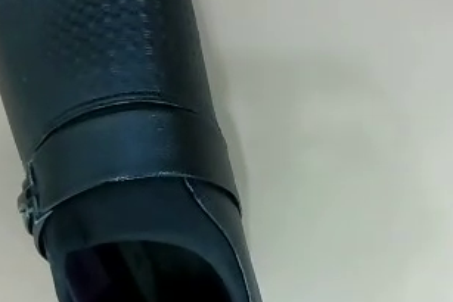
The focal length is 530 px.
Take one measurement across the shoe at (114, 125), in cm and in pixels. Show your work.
True size ~ 7.3 cm
Opposite edges: (17, 149), (211, 102)
Size in pixels = sqrt((211 - 17)**2 + (149 - 102)**2) = 200 px
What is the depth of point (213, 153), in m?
0.17
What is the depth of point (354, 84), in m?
0.24
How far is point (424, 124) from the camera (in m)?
0.25
